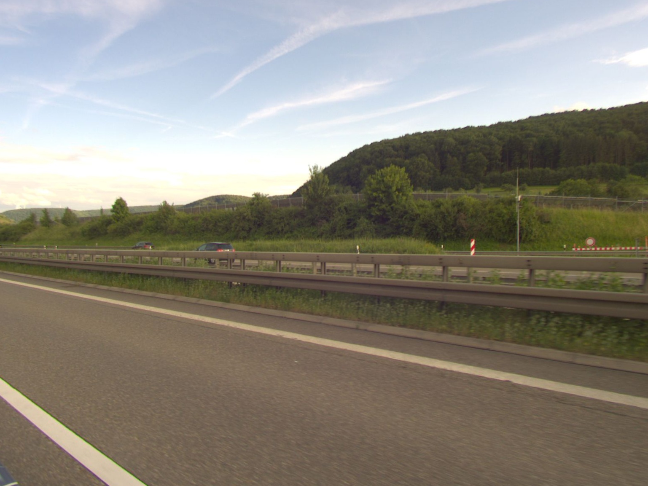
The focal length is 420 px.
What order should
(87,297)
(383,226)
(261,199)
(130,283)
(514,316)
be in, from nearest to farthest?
(514,316) < (87,297) < (130,283) < (383,226) < (261,199)

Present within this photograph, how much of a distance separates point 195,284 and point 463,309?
7494 mm

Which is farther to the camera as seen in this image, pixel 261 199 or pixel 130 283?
pixel 261 199

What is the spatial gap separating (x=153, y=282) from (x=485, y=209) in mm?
39968

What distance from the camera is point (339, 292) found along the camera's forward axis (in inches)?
340

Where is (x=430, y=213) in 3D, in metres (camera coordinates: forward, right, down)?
(46.62, 11.67, -3.12)

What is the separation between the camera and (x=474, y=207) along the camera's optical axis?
47.3m

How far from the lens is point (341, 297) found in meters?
8.50

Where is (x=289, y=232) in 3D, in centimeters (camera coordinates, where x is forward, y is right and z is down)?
(5974, -496, -148)

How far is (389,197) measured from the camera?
170ft

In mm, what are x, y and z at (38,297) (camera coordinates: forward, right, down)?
(11913, -8281, 1529)

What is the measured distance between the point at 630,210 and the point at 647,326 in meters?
49.5

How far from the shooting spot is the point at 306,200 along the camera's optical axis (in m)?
58.6

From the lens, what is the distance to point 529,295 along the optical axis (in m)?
6.08

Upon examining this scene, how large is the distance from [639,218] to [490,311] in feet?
160

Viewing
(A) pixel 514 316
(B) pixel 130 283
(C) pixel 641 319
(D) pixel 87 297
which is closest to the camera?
(C) pixel 641 319

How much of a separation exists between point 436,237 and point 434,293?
138 ft

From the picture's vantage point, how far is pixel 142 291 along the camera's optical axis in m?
12.3

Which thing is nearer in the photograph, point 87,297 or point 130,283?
point 87,297

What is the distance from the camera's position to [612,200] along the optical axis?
49.0m

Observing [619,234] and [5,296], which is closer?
[5,296]

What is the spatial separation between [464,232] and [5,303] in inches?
1657

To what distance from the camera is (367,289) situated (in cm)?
768
